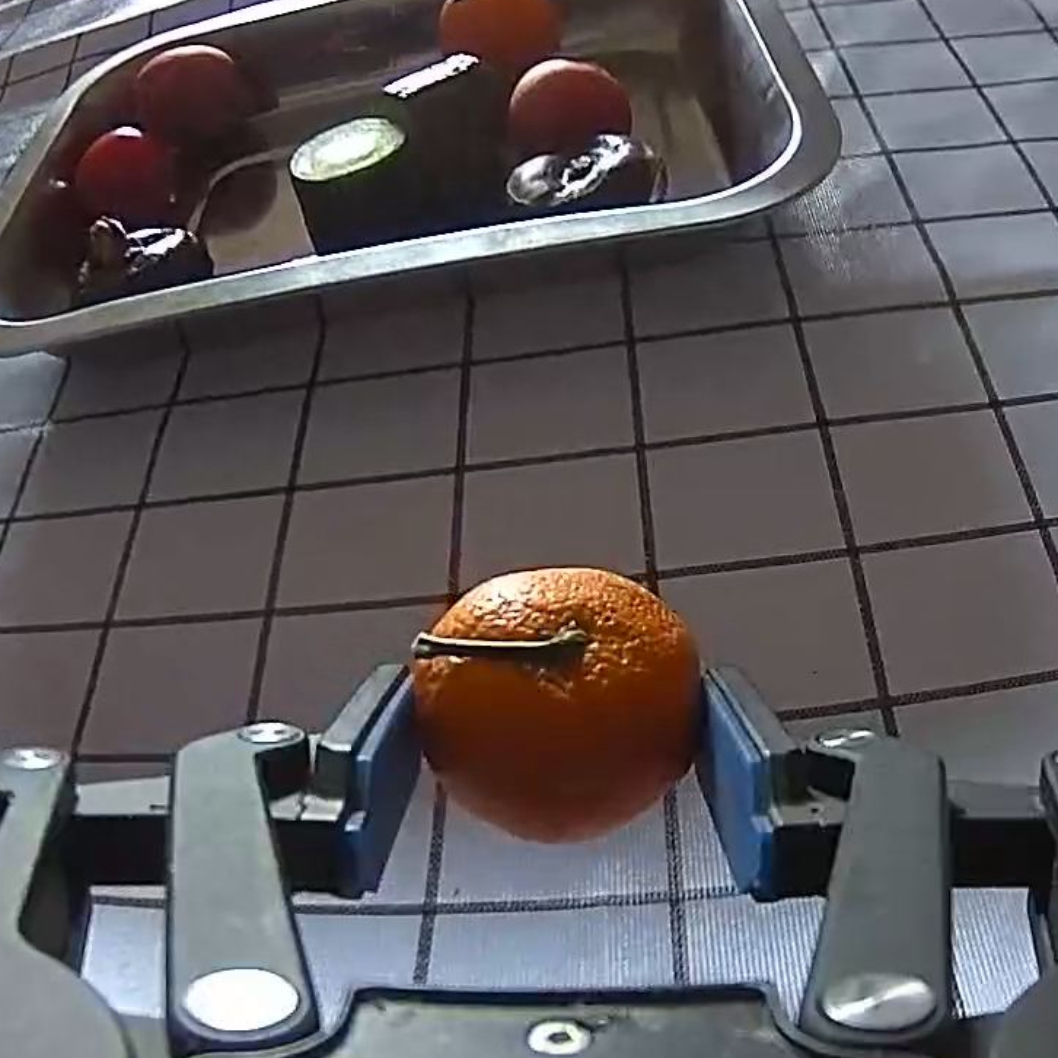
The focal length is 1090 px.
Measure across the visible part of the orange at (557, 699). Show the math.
Physical span ≈ 3.4 cm
Opposite edges: (557, 569), (557, 843)
Span in pixels = 843 - 569 = 274 px
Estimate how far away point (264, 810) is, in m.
0.079
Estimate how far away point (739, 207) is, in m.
0.246
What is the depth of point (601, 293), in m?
0.281
